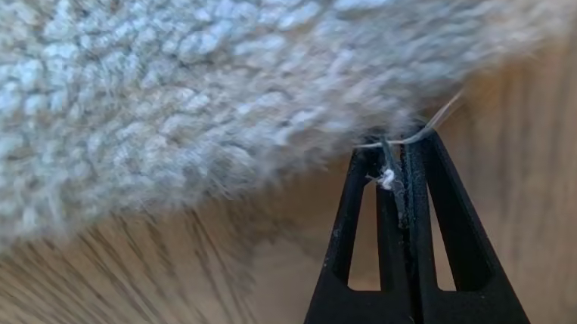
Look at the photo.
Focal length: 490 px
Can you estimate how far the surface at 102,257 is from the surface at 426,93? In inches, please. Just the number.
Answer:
4.2
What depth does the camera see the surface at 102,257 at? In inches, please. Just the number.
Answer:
6.1
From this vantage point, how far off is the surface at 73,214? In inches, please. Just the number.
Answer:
5.2
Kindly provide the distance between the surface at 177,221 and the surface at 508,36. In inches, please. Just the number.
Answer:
4.2
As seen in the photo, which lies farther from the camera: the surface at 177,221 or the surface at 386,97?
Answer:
surface at 177,221
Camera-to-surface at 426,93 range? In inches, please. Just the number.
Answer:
4.9
